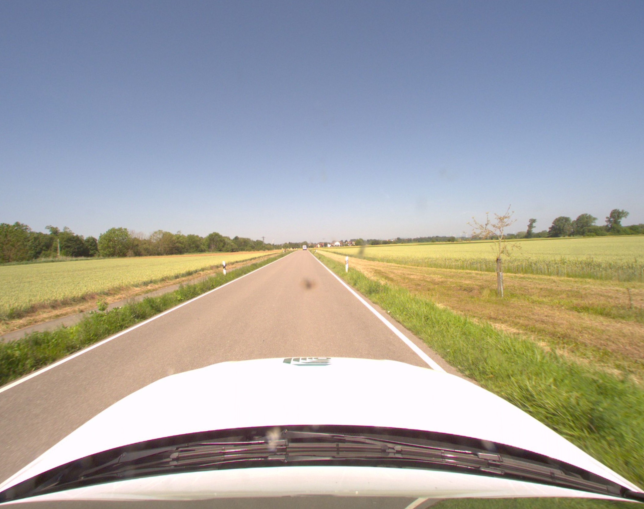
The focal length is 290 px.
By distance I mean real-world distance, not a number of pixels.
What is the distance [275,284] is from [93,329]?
25.1 ft

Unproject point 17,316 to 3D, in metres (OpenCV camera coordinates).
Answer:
(-10.02, 2.01, 9.07)

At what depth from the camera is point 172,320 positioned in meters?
6.71

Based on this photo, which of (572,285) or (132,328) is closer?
(132,328)

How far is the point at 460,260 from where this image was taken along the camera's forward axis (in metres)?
23.2

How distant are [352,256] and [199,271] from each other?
101 ft

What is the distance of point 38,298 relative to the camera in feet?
36.1

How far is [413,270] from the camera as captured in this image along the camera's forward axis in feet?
77.5

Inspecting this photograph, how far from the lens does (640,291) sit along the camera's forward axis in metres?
11.7

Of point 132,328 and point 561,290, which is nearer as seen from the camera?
point 132,328

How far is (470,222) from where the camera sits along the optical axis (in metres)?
11.6

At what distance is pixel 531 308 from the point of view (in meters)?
9.60

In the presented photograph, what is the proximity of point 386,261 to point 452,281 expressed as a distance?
56.3ft

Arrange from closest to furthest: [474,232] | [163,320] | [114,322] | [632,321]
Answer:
[114,322]
[163,320]
[632,321]
[474,232]

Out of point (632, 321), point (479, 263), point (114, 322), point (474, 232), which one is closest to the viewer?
point (114, 322)

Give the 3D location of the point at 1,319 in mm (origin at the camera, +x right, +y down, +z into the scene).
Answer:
(-10236, 2051, 8773)

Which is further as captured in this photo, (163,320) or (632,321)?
(632,321)

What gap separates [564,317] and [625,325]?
107 cm

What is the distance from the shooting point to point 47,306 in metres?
10.3

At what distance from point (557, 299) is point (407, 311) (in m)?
7.40

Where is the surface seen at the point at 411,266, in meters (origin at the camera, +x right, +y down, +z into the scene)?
(7.88, 1.02, 27.05)

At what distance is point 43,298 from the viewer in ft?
35.5

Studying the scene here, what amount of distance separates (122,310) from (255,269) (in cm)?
1664
